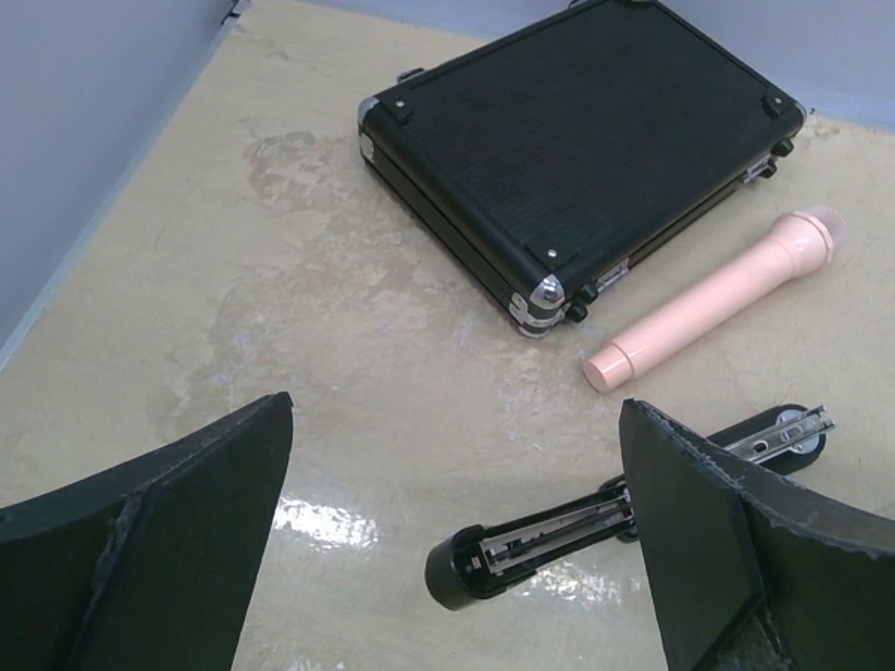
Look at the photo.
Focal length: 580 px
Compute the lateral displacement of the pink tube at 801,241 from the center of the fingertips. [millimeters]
235 mm right or so.
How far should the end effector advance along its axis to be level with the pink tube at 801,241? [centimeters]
The pink tube at 801,241: 23.5 cm.
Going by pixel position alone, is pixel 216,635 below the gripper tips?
Yes.
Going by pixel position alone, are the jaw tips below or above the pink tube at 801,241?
The jaw tips appear below the pink tube at 801,241 in the picture.
